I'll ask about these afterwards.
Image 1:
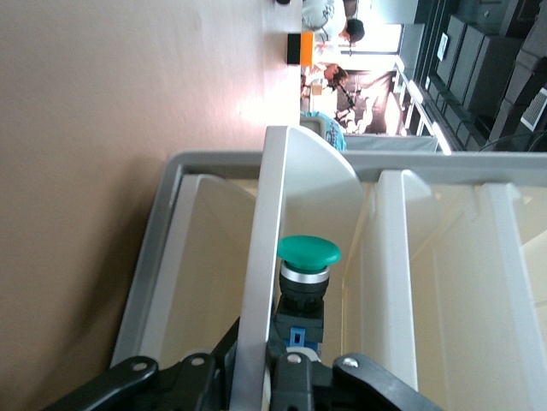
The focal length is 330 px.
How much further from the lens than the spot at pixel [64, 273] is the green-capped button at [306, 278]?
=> I'd say 44 mm.
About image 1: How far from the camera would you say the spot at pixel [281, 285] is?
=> That's 189 mm.
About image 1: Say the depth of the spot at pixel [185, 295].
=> It's about 210 mm away.
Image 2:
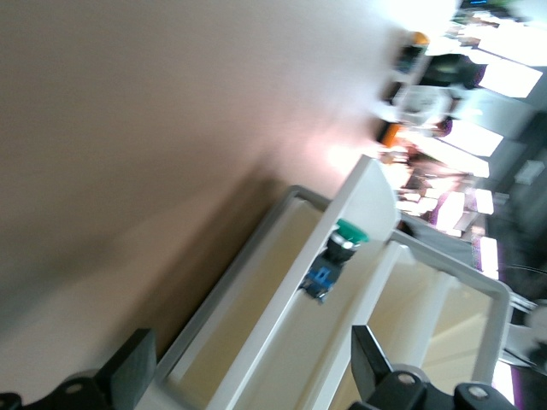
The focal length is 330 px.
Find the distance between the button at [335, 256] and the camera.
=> Somewhere near 326 mm.
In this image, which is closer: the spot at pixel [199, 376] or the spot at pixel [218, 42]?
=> It's the spot at pixel [218, 42].
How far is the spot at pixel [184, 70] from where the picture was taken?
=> Depth: 167 mm.
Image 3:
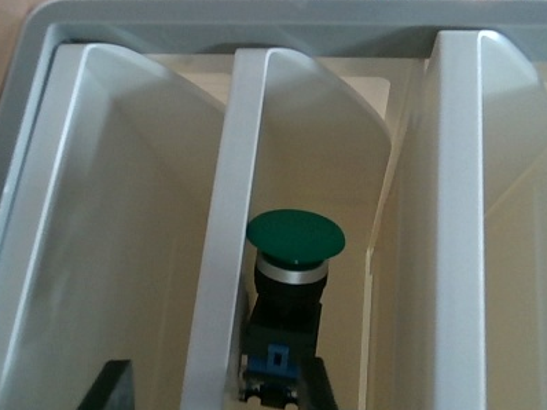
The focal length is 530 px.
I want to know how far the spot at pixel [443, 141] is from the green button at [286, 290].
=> 85 mm
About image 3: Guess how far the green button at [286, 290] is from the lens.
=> Approximately 205 mm.
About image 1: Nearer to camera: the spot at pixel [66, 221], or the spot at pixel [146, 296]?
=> The nearer one is the spot at pixel [66, 221].
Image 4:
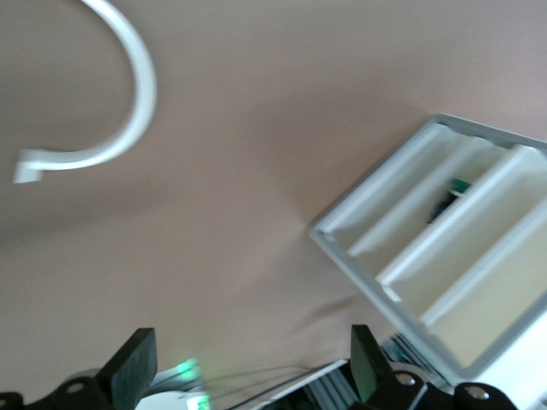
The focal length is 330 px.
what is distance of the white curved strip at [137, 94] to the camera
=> I'd say 329 mm.
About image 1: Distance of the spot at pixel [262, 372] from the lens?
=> Around 125 mm.
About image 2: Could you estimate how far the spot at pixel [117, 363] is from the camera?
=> Depth: 118 mm.
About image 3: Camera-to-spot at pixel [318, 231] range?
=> Depth: 211 mm.
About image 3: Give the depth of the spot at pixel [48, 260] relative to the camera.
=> The camera is 175 mm from the spot at pixel [48, 260].
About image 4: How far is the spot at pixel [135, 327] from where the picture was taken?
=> About 475 mm.
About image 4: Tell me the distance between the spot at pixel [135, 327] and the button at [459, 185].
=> About 510 mm, straight-line.
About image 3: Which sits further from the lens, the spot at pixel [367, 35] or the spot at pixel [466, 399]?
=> The spot at pixel [367, 35], I'd say.
